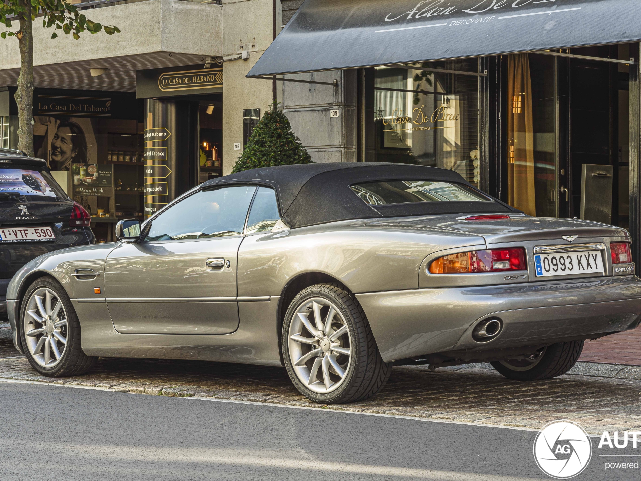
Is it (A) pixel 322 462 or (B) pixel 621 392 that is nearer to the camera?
(A) pixel 322 462

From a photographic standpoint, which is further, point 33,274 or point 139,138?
point 139,138

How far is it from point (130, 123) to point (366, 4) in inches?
368

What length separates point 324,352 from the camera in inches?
233

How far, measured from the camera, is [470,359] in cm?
576

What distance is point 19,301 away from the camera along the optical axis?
7728 mm

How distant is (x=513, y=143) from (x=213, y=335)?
25.9 ft

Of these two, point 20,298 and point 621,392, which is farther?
point 20,298

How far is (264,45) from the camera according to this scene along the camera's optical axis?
15.6m

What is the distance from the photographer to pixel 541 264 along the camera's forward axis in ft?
18.2

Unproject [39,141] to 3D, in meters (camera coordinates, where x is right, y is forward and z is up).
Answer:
(-5.94, 21.50, 2.10)

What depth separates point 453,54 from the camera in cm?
1121

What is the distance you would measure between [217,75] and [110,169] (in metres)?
5.53

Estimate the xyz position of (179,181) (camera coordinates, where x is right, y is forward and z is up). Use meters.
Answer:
(-2.52, 18.24, 1.05)

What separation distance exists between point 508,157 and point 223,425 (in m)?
8.76

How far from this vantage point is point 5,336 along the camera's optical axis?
10503 millimetres

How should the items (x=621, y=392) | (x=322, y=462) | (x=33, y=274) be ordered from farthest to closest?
(x=33, y=274) → (x=621, y=392) → (x=322, y=462)

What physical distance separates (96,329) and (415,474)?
351 cm

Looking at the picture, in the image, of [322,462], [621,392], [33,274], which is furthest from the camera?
[33,274]

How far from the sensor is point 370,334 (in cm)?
573

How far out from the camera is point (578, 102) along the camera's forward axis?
13.2m

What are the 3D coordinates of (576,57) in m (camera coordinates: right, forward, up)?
(2.94, 11.66, 2.10)

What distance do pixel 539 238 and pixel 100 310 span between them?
320 centimetres
